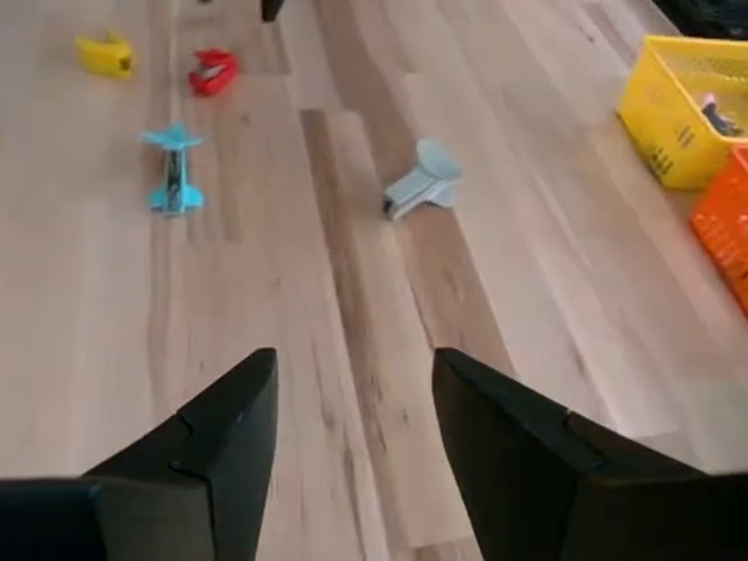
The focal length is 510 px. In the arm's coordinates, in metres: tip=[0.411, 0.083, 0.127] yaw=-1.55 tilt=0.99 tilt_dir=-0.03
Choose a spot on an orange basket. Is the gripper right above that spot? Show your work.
Orange basket: pixel (747, 218)
Going straight down, the gripper lands at: (318, 503)
Offset right in the image: about 0.258 m
Offset up in the image: about 0.158 m
Image right, in the arm's axes = (cos(yaw), sin(yaw)) = (cos(-1.55), sin(-1.55)) = (0.021, -1.000)
Image up, in the arm's axes = (-sin(yaw), cos(yaw)) = (1.000, 0.021)
Move = offset right * image right + offset up * image up = 0.258 * (0.021, -1.000) + 0.158 * (1.000, 0.021) = (0.163, -0.255) m
Target = tip + move = (0.411, 0.083) + (0.163, -0.255) = (0.574, -0.172) m
Distance to move = sqrt(0.163^2 + (-0.255)^2) = 0.303 m
Lined up (within 0.02 m)? 0.303 >= 0.02, so no
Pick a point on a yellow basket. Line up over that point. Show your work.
Yellow basket: pixel (688, 69)
Going straight down, the gripper lands at: (318, 503)
Offset right in the image: about 0.291 m
Offset up in the image: about 0.316 m
Image right, in the arm's axes = (cos(yaw), sin(yaw)) = (cos(-1.55), sin(-1.55)) = (0.021, -1.000)
Image up, in the arm's axes = (-sin(yaw), cos(yaw)) = (1.000, 0.021)
Move = offset right * image right + offset up * image up = 0.291 * (0.021, -1.000) + 0.316 * (1.000, 0.021) = (0.322, -0.284) m
Target = tip + move = (0.411, 0.083) + (0.322, -0.284) = (0.733, -0.201) m
Distance to move = sqrt(0.322^2 + (-0.284)^2) = 0.429 m
Lined up before the move (within 0.02 m)? 0.429 >= 0.02, so no
